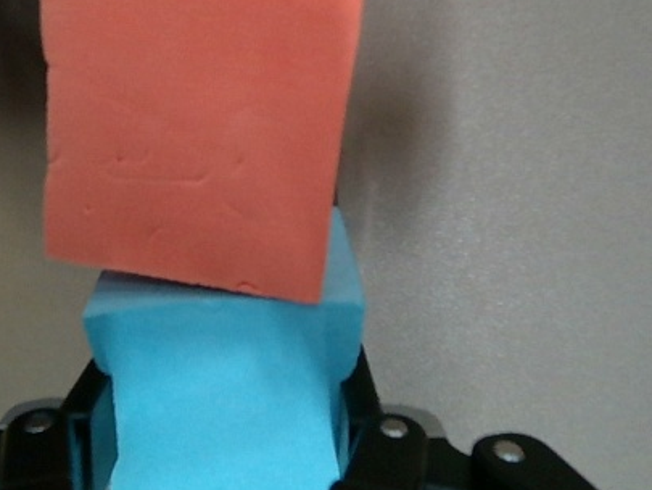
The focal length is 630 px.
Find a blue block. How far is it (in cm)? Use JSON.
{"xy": [226, 379], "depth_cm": 13.7}
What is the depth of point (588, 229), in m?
0.173
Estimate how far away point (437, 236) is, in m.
0.179
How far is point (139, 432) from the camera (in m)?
0.141
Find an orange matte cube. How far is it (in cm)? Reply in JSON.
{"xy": [200, 81], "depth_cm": 11.4}
